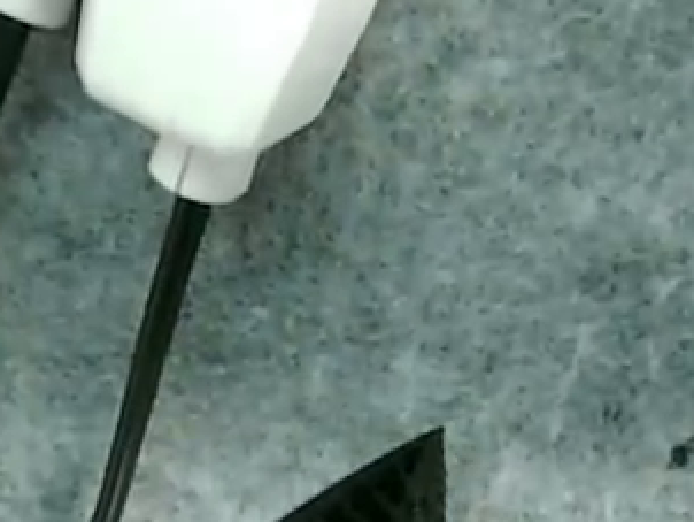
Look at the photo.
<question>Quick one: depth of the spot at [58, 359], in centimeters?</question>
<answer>13.3 cm.</answer>
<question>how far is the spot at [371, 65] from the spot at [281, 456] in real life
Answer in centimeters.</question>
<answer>4.9 cm.</answer>
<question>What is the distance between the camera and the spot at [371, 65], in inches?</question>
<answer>4.6 in.</answer>
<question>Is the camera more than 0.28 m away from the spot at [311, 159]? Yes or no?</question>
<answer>No.</answer>
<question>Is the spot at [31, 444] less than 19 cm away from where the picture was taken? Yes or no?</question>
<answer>Yes.</answer>
